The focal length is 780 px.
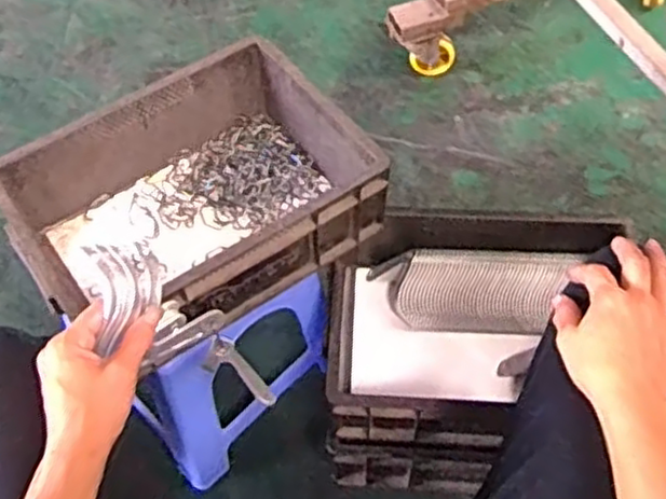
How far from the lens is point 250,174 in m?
0.897

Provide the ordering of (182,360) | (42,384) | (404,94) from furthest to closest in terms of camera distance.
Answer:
(404,94) > (182,360) > (42,384)

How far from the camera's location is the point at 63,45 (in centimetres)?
147.1

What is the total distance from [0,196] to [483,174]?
0.760 meters

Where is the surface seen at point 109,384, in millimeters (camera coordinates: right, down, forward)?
(-147, 89, 516)

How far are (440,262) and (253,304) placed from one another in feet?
0.851

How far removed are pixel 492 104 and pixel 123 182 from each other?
713 mm

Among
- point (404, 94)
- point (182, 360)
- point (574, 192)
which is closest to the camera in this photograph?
point (182, 360)

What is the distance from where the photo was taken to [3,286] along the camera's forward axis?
3.781 ft

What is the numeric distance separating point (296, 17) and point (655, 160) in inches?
27.63

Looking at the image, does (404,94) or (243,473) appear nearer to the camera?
(243,473)

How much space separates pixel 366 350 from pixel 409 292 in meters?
0.087

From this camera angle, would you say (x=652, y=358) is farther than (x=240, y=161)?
No

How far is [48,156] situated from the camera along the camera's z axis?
81.6cm

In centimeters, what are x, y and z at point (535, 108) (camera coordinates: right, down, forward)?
(35.0, -24.4, 135.3)

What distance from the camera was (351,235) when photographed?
84.9 cm

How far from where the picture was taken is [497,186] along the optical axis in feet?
4.098

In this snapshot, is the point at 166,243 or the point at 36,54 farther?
the point at 36,54

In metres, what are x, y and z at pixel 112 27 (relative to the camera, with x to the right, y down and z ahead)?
(-0.422, -0.426, 1.491)

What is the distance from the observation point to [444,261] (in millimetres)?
948

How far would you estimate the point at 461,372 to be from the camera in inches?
36.71

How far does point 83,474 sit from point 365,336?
0.497 m

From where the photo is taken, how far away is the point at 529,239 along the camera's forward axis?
95.1 cm
